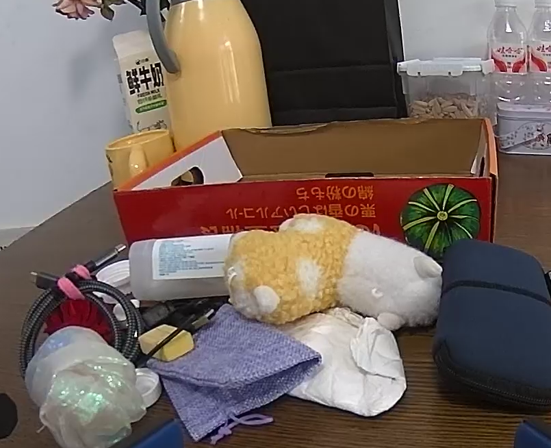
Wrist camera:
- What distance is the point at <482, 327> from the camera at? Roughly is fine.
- roughly 23 centimeters
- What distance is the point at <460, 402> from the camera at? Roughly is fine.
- roughly 23 centimeters
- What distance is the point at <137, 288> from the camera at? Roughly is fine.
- roughly 35 centimeters
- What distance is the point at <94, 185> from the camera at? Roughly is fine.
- roughly 112 centimeters
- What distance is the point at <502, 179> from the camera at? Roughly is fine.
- roughly 54 centimeters
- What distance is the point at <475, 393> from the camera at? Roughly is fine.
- roughly 22 centimeters
